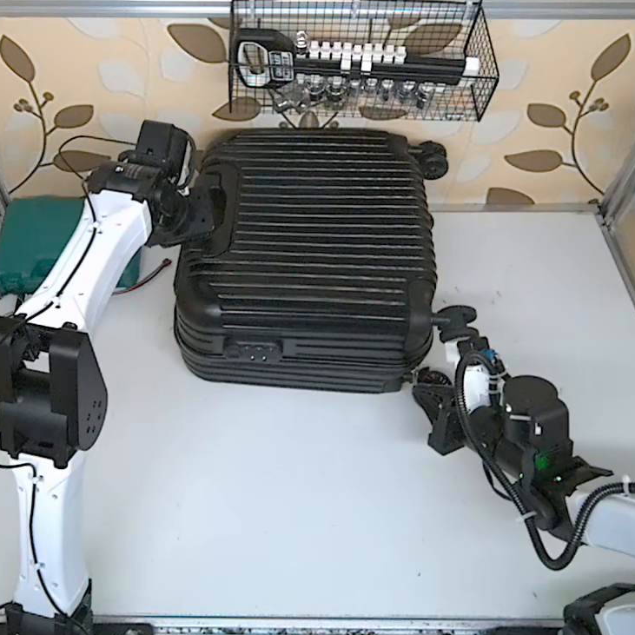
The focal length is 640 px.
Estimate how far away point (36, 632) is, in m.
0.654
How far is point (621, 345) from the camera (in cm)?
106.7
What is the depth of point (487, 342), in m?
0.789
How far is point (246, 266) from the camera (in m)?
0.877
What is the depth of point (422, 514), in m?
0.903
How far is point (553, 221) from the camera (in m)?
1.202
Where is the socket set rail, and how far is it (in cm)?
(366, 65), 82.8 cm
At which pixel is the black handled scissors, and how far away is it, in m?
(259, 65), 0.882 m
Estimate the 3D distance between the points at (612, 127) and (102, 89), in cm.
88.9
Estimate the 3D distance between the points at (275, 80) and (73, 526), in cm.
62.1
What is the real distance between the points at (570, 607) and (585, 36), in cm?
81.0
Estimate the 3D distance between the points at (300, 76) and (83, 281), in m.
0.475
